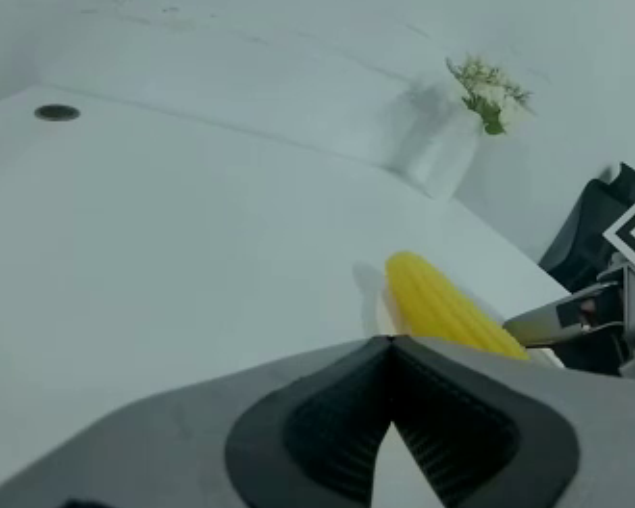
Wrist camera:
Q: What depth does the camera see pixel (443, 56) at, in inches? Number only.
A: 20.6
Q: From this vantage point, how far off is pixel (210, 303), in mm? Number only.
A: 215
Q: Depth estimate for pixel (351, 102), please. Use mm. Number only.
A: 559
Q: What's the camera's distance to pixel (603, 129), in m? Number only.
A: 0.802
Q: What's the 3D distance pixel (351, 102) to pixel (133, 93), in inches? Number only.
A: 16.8
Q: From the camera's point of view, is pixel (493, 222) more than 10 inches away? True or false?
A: True.
